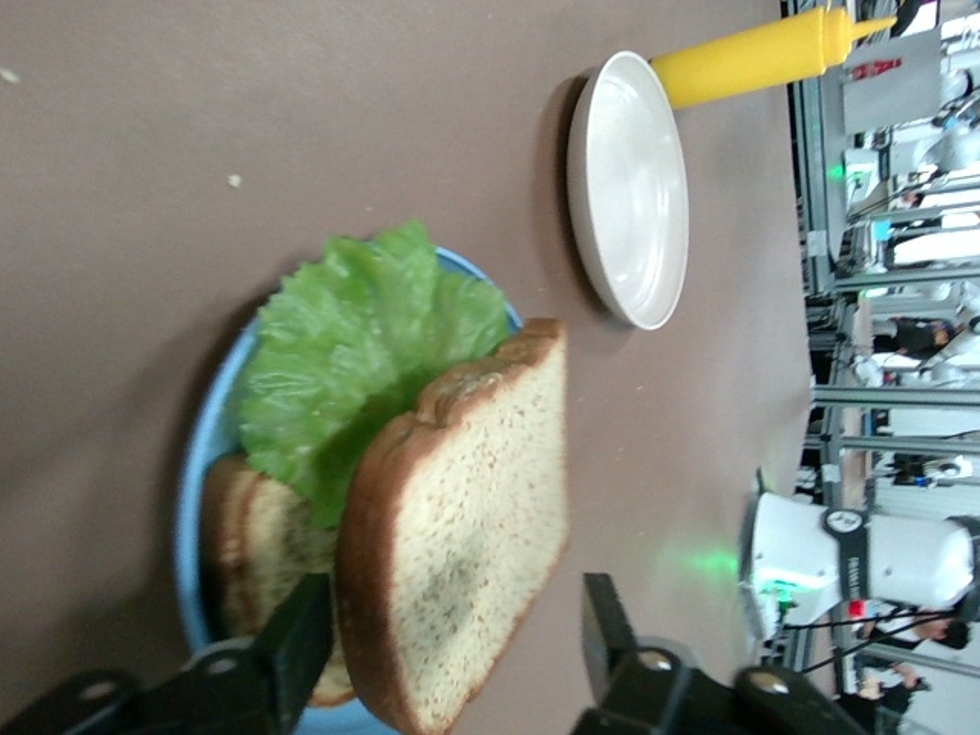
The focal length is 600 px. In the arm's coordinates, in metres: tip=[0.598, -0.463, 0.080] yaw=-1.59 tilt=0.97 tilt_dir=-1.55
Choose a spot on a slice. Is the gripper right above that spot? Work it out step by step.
Slice: at (454, 527)
Spot straight below the gripper: (437, 592)
Gap right in the image ≈ 0.008 m
Gap up in the image ≈ 0.016 m
Image right, in the arm's axes = (cos(yaw), sin(yaw)) = (cos(-1.59), sin(-1.59)) = (-0.019, -1.000)
Image up, in the arm's axes = (-sin(yaw), cos(yaw)) = (1.000, -0.019)
Move = gap right · image right + gap up · image up = 0.008 · (-0.019, -1.000) + 0.016 · (1.000, -0.019) = (0.016, -0.008) m
Target = tip + move = (0.598, -0.463) + (0.016, -0.008) = (0.614, -0.471) m
Distance to move = √(0.016² + (-0.008)²) = 0.018 m
Lined up (within 0.02 m)? 0.018 < 0.02, so yes
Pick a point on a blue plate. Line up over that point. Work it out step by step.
Blue plate: at (216, 432)
Spot straight below the gripper: (437, 592)
Gap right in the image ≈ -0.025 m
Gap up in the image ≈ 0.045 m
Image right, in the arm's axes = (cos(yaw), sin(yaw)) = (cos(-1.59), sin(-1.59)) = (-0.019, -1.000)
Image up, in the arm's axes = (-sin(yaw), cos(yaw)) = (1.000, -0.019)
Move = gap right · image right + gap up · image up = -0.025 · (-0.019, -1.000) + 0.045 · (1.000, -0.019) = (0.045, 0.024) m
Target = tip + move = (0.598, -0.463) + (0.045, 0.024) = (0.643, -0.439) m
Distance to move = √(0.045² + 0.024²) = 0.051 m
Lined up before moving (within 0.02 m)? 0.051 ≥ 0.02, so no
